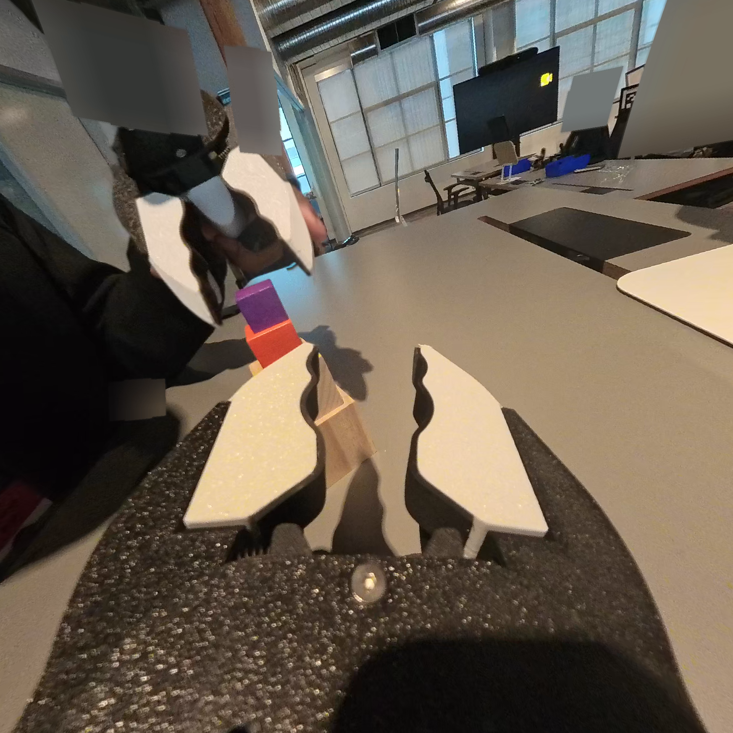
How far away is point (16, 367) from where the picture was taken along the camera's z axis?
0.871 ft

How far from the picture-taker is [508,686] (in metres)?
0.039

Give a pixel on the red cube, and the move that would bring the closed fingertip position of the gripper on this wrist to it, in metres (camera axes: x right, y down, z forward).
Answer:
(273, 343), offset (-0.049, -0.002, 0.023)

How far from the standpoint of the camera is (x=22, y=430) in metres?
0.271

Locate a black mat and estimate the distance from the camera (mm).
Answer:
(594, 234), 416 mm

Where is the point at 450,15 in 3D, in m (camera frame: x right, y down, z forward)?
(1.266, -5.298, 4.647)

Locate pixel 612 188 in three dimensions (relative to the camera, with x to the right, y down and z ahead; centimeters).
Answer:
(166.2, -120.5, 207.7)

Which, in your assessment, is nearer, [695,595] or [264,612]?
[264,612]

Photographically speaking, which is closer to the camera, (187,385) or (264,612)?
(264,612)

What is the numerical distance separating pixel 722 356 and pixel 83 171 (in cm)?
353.2

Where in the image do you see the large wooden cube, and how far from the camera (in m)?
(345, 436), 0.202 m

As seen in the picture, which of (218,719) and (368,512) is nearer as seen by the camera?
(218,719)

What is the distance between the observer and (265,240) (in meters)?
0.241

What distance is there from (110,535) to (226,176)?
197 millimetres

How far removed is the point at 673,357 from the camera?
212 millimetres

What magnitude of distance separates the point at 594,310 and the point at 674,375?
100 mm

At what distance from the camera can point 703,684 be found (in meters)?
0.101

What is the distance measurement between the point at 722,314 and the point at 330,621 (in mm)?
332

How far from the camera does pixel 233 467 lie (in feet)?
0.233

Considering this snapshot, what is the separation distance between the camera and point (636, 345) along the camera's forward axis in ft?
0.760
